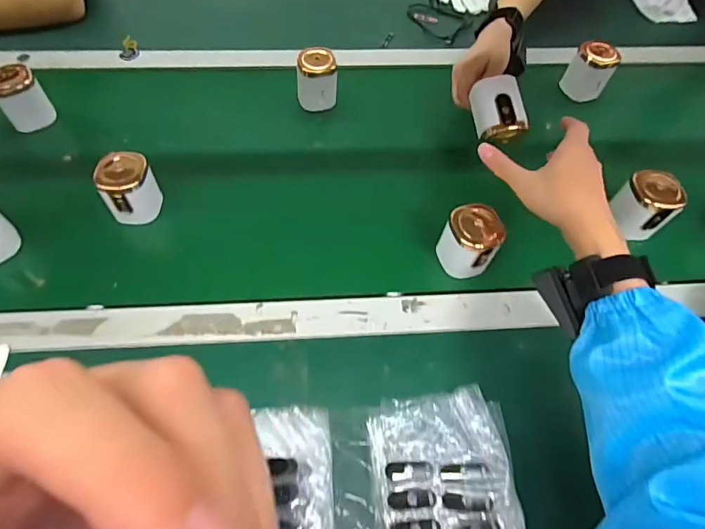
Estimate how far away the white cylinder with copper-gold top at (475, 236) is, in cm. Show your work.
Opposite edges: (488, 206), (452, 277)
True span ≈ 9.1 cm
Apparent span = √((488 − 452)² + (277 − 206)²) = 80 px
Focal length ≈ 450 px
Distance from the camera = focal length × true span ÷ apparent span = 450 × 9.1 ÷ 80 = 51.2 cm
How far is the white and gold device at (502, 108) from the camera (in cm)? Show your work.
Opposite edges: (489, 77), (506, 142)
True span ≈ 8.3 cm
Apparent span = √((506 − 489)² + (142 − 77)²) = 67 px
Distance from the camera = focal length × true span ÷ apparent span = 450 × 8.3 ÷ 67 = 55.7 cm
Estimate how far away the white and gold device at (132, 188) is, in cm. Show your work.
Opposite edges: (112, 152), (145, 225)
True span ≈ 9.4 cm
Apparent span = √((145 − 112)² + (225 − 152)²) = 80 px
Distance from the camera = focal length × true span ÷ apparent span = 450 × 9.4 ÷ 80 = 52.9 cm
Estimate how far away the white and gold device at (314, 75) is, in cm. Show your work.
Opposite edges: (317, 47), (317, 112)
True span ≈ 9.5 cm
Apparent span = 112 − 47 = 65 px
Distance from the camera = focal length × true span ÷ apparent span = 450 × 9.5 ÷ 65 = 65.8 cm
